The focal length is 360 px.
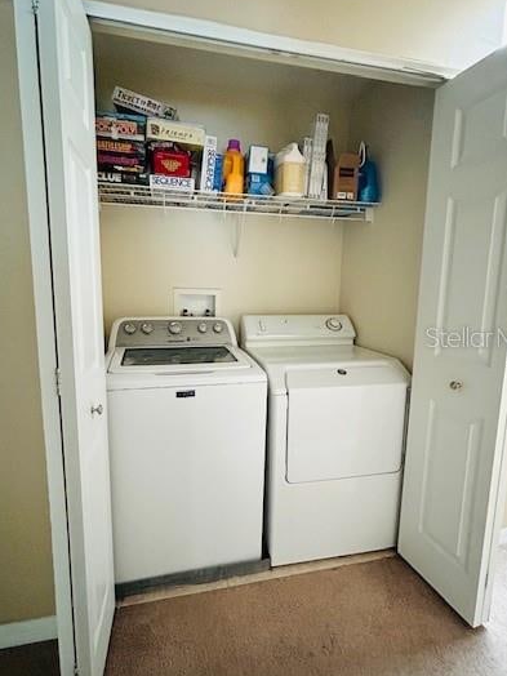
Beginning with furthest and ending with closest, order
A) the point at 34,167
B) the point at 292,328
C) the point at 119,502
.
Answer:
the point at 292,328 > the point at 119,502 > the point at 34,167

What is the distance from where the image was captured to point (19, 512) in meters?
1.29

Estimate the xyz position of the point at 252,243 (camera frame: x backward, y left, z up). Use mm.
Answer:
(-2234, 13, 588)

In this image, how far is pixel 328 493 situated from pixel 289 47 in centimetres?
183

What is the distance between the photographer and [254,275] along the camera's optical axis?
2.27 metres

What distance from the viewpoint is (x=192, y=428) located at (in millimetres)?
1508

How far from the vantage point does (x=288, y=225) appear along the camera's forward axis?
2.27 meters

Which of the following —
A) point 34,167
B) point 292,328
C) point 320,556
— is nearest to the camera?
point 34,167

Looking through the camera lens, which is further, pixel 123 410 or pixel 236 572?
pixel 236 572

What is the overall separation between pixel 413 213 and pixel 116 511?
6.38 feet

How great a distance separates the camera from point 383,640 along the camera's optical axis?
4.67 ft

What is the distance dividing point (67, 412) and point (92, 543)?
458mm

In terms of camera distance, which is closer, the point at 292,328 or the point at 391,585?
the point at 391,585

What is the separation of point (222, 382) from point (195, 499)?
0.54m

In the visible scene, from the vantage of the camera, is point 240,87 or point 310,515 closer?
point 310,515

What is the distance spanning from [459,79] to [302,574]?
2221 millimetres

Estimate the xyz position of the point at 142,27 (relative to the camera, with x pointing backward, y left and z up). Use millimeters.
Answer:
(-1144, 360, 1001)

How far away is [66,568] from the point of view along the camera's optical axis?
942 mm

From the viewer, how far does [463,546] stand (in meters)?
1.49

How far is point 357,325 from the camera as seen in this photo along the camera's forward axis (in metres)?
2.29

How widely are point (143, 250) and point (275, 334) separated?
2.97 feet

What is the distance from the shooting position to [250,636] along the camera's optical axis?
1410 mm

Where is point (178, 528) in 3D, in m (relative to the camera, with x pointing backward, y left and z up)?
(-1.57, 0.33, -0.84)
